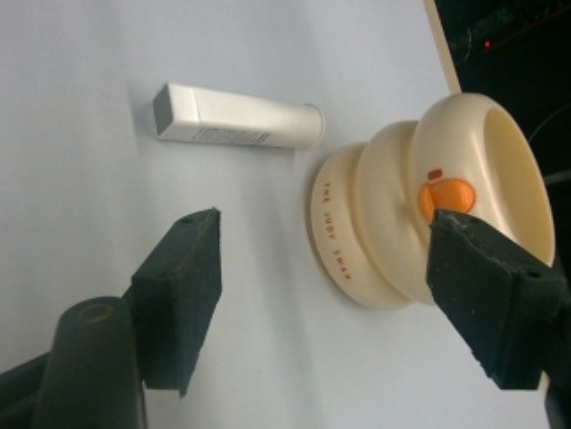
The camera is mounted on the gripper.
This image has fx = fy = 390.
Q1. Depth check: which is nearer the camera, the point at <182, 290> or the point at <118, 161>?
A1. The point at <182, 290>

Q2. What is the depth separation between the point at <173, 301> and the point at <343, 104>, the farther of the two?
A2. 21.0 cm

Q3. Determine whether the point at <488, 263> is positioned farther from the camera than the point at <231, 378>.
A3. No

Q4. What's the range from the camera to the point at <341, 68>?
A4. 28.6 cm

